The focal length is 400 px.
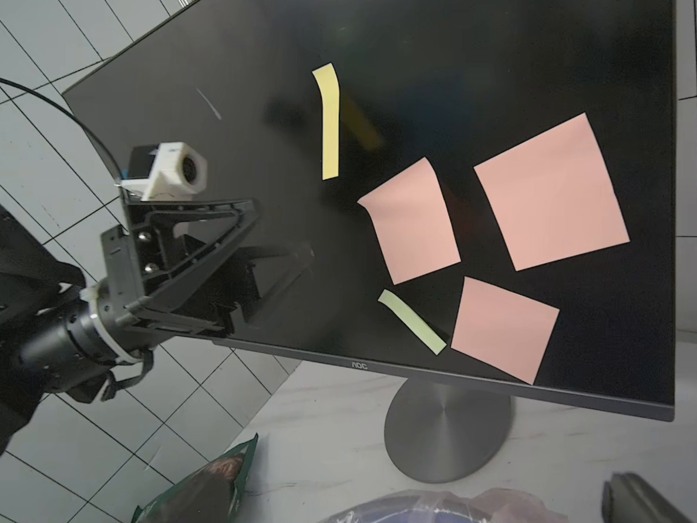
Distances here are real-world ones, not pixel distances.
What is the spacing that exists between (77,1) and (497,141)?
0.757 meters

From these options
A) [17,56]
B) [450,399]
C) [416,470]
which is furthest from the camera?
[17,56]

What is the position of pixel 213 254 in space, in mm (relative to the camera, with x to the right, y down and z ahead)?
(-84, -4, 277)

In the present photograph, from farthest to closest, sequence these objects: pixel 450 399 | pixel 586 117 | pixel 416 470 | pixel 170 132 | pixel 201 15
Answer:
1. pixel 450 399
2. pixel 416 470
3. pixel 170 132
4. pixel 201 15
5. pixel 586 117

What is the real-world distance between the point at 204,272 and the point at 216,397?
66.3 centimetres

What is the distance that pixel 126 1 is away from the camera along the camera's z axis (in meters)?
0.755

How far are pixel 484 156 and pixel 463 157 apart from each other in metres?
0.015

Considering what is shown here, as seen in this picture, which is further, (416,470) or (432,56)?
(416,470)

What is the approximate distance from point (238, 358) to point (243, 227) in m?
0.671

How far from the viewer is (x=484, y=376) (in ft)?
1.173

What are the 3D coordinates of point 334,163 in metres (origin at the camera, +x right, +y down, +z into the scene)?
(-0.009, -0.076, 0.340)

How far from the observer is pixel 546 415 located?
491 mm

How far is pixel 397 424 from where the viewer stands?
60.5cm

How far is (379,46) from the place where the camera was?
0.268 meters

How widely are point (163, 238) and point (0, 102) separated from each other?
56.2 centimetres

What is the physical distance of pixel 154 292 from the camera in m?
0.268

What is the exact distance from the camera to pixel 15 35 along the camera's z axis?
670mm

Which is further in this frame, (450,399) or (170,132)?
(450,399)

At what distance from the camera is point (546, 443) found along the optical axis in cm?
46.2

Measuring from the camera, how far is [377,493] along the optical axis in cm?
54.5

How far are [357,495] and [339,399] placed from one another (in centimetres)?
18.9

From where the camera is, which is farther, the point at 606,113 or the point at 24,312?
the point at 24,312

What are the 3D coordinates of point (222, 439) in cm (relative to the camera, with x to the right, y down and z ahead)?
(-25.1, 34.6, 87.6)
